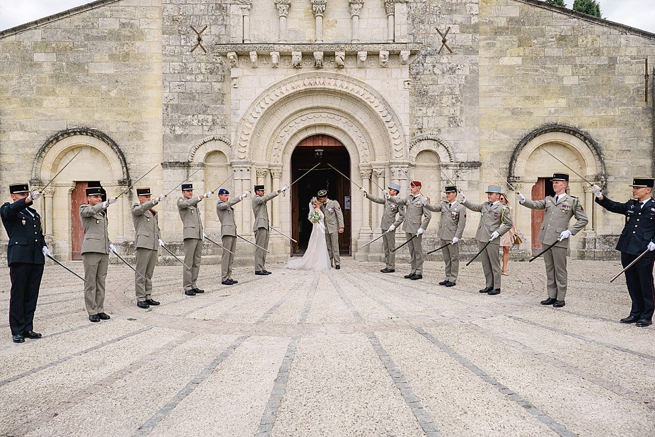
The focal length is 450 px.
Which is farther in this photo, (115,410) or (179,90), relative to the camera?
(179,90)

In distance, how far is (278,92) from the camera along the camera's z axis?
36.8ft

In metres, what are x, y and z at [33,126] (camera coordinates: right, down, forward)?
(-7.45, -2.34, 11.47)

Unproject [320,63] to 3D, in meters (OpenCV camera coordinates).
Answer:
(-0.18, -3.78, 11.03)

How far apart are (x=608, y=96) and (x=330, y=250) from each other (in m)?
8.14

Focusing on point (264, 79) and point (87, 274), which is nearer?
point (87, 274)

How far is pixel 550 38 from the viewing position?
38.1ft

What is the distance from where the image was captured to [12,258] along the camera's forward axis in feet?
17.2

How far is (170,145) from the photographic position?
37.6 feet

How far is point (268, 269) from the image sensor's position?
10.5m

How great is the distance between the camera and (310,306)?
21.2ft

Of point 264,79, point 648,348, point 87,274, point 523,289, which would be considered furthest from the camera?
point 264,79

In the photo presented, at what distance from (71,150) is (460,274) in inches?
396

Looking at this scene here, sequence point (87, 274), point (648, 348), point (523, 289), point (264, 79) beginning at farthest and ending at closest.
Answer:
point (264, 79)
point (523, 289)
point (87, 274)
point (648, 348)

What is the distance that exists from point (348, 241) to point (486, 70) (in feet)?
20.1

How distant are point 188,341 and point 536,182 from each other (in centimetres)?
1026

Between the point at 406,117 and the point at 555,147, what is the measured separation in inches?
161

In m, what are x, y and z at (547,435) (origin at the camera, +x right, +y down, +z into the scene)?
(1.37, 1.35, 2.82)

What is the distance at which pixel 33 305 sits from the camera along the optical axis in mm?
5219

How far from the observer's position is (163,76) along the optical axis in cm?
1143

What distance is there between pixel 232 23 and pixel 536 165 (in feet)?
28.1

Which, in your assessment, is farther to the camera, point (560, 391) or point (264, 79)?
point (264, 79)

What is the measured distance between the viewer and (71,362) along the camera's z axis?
421 cm
